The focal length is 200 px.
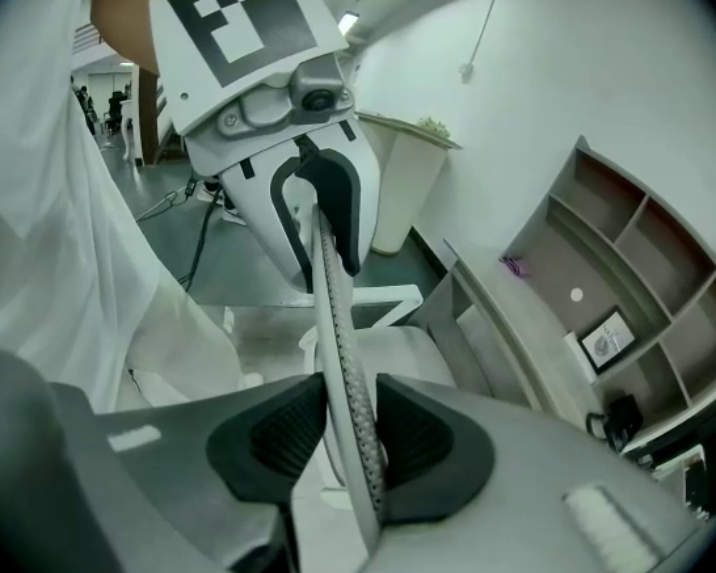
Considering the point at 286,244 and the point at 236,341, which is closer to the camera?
the point at 286,244

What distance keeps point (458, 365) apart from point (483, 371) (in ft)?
0.499

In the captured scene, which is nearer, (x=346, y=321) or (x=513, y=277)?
(x=346, y=321)

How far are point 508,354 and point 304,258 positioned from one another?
2.076 feet

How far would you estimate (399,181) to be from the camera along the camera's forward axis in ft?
3.259

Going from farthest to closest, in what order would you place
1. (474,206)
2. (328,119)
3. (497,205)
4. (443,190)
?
1. (443,190)
2. (474,206)
3. (497,205)
4. (328,119)

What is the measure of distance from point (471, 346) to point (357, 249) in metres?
1.078

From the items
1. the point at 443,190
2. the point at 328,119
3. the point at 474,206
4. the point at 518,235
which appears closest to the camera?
the point at 328,119

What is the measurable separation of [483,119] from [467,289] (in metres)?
1.067

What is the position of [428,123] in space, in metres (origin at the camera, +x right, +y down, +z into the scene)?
(0.387, -0.871, 0.851)

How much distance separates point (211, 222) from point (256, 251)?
0.454 metres

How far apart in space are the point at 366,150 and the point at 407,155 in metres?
0.999

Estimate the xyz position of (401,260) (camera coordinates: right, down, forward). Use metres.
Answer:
(0.299, -0.177, 1.321)

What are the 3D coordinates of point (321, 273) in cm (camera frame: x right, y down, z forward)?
(-2.2, -0.8, 11.9)

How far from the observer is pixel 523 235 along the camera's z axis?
685 mm

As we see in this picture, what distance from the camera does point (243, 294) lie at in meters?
0.800

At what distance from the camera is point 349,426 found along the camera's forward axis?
75 mm

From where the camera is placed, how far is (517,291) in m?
0.614

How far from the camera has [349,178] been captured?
0.120m

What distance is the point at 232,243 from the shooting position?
0.971 metres

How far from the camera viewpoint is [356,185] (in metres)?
0.123

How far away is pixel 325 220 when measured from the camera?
152 millimetres
